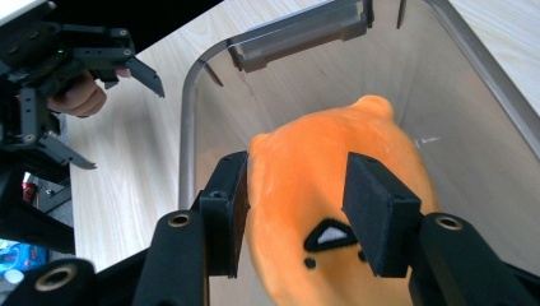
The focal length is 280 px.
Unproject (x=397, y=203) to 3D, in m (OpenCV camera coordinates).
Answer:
(0.031, 0.012, 0.068)

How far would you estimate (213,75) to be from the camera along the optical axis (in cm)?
19.2

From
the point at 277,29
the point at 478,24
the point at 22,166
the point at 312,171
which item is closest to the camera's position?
the point at 312,171

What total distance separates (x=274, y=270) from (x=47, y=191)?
161.0 cm

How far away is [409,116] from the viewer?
10.45 inches

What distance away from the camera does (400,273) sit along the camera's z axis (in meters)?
0.07

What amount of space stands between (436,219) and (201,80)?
0.521ft

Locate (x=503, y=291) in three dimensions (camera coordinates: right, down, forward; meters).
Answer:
(0.040, 0.024, 0.047)

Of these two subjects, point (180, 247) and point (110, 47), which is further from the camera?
point (110, 47)

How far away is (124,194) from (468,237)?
341 mm

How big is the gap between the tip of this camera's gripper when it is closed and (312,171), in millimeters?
42

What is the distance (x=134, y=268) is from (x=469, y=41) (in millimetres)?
172

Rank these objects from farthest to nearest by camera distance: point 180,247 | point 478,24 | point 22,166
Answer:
point 22,166
point 478,24
point 180,247

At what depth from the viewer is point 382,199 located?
7.1 centimetres

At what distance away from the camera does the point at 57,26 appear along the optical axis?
244 mm

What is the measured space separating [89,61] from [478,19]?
394 millimetres

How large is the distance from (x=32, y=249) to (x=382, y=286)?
147.2 centimetres

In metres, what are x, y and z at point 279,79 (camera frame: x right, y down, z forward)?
(0.012, -0.088, 0.332)

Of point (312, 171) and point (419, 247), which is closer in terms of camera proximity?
point (419, 247)

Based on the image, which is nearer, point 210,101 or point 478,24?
point 210,101

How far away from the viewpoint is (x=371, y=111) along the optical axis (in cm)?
17.9

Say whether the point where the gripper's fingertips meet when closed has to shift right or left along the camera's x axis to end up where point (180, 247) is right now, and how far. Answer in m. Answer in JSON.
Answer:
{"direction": "left", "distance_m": 0.028}

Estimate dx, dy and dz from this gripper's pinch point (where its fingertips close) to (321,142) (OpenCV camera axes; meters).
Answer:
(0.021, -0.013, 0.046)

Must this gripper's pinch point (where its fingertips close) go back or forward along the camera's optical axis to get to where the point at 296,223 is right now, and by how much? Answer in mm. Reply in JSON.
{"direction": "forward", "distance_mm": 32}

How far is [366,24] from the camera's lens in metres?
0.19

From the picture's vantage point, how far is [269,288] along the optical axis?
149 millimetres

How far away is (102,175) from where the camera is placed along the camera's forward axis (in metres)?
0.35
